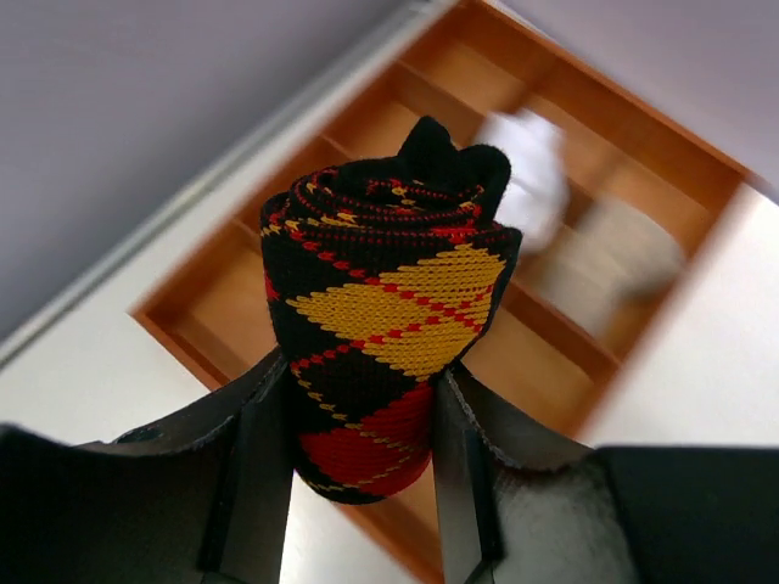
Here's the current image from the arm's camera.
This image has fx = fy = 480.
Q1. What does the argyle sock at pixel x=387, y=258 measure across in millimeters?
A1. 54 millimetres wide.

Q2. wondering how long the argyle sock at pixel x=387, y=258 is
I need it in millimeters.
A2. About 84 millimetres.

